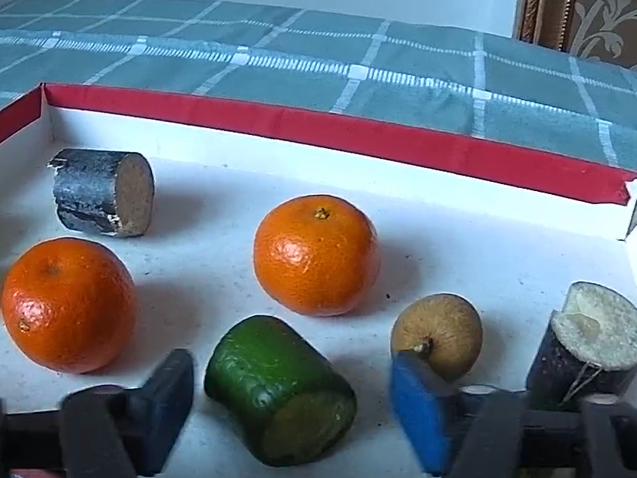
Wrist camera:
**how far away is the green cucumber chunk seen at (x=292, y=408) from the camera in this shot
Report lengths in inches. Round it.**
I'd estimate 6 in.

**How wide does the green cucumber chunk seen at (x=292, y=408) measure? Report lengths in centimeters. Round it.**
That'd be about 3 cm.

